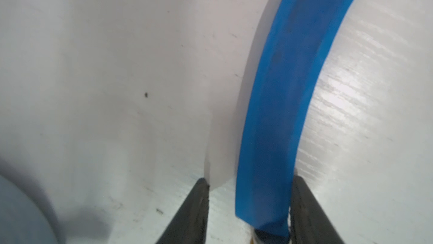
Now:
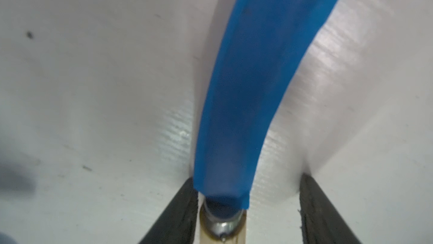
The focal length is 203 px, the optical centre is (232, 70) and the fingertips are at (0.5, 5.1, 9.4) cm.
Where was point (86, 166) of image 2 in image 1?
[159, 208]
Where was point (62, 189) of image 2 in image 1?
[134, 237]
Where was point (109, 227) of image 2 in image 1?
out of view
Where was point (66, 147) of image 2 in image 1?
[147, 189]
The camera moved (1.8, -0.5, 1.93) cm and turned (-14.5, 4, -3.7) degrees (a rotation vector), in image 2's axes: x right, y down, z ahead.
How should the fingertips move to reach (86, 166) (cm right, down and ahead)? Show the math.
Match in image 1: (159, 208)
Lens distortion: small
Without the rotation = (159, 208) rotated by (14.5, -4, 3.7) degrees = (146, 141)
Shift in x = 146 - 86 = 60 px
Pixels from centre = 146 - 232 = -86 px
Depth = (focal length * move right - pixels from centre * move ahead) / shift = (203 * 1.8 - (-86) * 1.93) / 60 = (365.4 - (-165.98)) / 60 = 531.38 / 60 = 8.9 cm
Right of the camera ≈ -6.5 cm
Down from the camera ≈ 3.9 cm
From the fingertips = (right, down, depth) - fingertips = (-6.5, 3.9, 8.9) - (0.5, 5.1, 9.4) = (-7.0, -1.2, -0.5) cm
Would closing now pinch that exact spot? no
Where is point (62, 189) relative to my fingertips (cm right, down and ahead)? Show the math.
Match in image 1: (134, 237)
Lens distortion: small
Without the rotation = (134, 237) rotated by (14.5, -4, 3.7) degrees = (124, 162)
Shift in x = 124 - 62 = 62 px
Pixels from centre = 124 - 232 = -108 px
Depth = (focal length * move right - pixels from centre * move ahead) / shift = (203 * 1.8 - (-108) * 1.93) / 62 = (365.4 - (-208.44)) / 62 = 573.84 / 62 = 9.3 cm
Right of the camera ≈ -7.9 cm
Down from the camera ≈ 5.0 cm
From the fingertips = (right, down, depth) - fingertips = (-7.9, 5.0, 9.3) - (0.5, 5.1, 9.4) = (-8.4, -0.1, -0.1) cm
Would closing now pinch that exact spot? no
